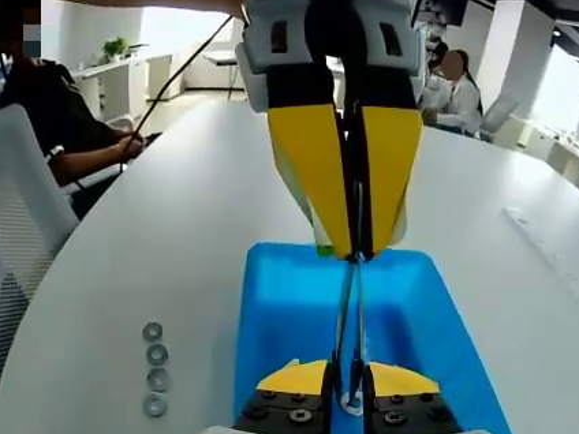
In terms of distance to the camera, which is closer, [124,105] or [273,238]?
[273,238]

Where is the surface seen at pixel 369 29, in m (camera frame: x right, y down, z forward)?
(0.030, -0.082, 0.103)

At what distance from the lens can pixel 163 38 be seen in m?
3.60

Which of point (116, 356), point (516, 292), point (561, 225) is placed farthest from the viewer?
point (561, 225)

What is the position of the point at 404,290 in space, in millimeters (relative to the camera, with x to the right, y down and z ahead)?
(81, 52, 190)

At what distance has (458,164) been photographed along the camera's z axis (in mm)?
510

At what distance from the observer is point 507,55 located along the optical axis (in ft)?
8.65

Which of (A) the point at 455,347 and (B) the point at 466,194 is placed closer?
(A) the point at 455,347

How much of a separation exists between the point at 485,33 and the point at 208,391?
5029mm

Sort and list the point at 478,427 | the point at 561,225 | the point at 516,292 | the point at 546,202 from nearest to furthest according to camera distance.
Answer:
1. the point at 478,427
2. the point at 516,292
3. the point at 561,225
4. the point at 546,202

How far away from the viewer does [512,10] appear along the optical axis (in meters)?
2.31

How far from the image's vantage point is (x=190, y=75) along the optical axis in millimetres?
4026

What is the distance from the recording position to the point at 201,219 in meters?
0.28

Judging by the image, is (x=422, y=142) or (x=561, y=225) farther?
(x=422, y=142)

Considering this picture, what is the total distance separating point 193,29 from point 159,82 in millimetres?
997

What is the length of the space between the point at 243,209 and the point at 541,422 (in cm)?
33.6

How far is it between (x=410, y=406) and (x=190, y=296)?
6.91 inches

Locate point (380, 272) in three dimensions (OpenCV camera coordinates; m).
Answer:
(0.061, 0.038, 0.187)

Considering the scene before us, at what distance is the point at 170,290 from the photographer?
20.7cm

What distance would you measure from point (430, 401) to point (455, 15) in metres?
1.98

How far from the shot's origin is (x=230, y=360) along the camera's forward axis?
0.16m

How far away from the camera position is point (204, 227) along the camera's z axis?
275 millimetres

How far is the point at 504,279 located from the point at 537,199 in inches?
14.10
